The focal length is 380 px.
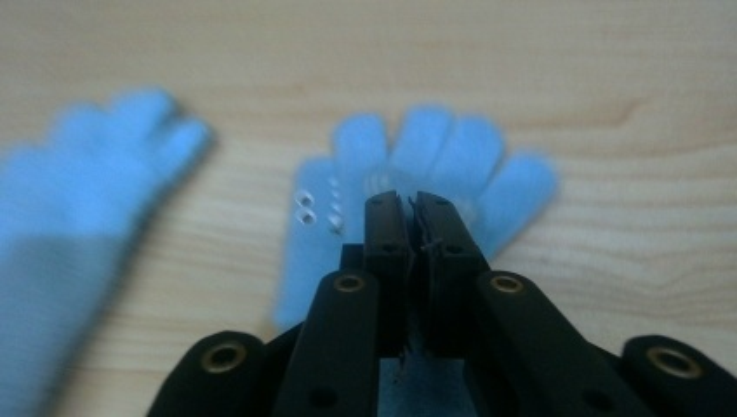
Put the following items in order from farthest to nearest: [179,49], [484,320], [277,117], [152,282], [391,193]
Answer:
[179,49], [277,117], [152,282], [391,193], [484,320]

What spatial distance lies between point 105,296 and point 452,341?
116 millimetres

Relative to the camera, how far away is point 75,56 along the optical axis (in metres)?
0.192

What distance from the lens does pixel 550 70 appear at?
15.7cm

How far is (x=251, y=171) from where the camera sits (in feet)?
0.485

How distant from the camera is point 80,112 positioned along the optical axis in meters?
0.165

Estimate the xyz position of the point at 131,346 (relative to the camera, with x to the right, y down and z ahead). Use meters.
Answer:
(-0.077, 0.045, 0.122)

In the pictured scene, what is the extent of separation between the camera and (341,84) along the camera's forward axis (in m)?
0.164

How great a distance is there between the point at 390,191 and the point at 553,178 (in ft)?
0.198

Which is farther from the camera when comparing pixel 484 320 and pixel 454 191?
pixel 454 191

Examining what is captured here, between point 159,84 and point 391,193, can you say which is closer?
point 391,193

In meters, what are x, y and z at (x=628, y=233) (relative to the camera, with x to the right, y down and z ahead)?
(0.086, 0.008, 0.123)

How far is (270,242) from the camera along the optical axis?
13.3 centimetres

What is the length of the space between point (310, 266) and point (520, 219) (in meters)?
0.063

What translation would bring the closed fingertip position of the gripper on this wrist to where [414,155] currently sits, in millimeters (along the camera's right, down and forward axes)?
(7, -24, 17)

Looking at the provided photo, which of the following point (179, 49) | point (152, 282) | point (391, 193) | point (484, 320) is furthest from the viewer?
point (179, 49)

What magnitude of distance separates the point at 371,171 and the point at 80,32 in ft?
0.627

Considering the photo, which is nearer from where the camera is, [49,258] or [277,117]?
[49,258]

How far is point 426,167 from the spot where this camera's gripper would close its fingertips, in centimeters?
2.6

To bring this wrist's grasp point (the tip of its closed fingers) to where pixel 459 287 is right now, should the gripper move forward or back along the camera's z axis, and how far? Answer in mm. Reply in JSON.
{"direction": "back", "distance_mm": 36}

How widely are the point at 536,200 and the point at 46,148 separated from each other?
0.622 feet

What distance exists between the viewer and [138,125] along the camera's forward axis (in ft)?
0.483

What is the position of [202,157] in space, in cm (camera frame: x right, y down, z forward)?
(-6.7, -2.1, 15.4)

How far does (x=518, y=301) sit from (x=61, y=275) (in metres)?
0.136

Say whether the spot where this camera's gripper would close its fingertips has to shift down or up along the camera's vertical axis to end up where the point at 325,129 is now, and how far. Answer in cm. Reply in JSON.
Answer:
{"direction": "up", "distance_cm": 3.9}

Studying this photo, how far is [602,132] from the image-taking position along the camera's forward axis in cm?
14.1

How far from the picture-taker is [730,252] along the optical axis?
0.386 feet
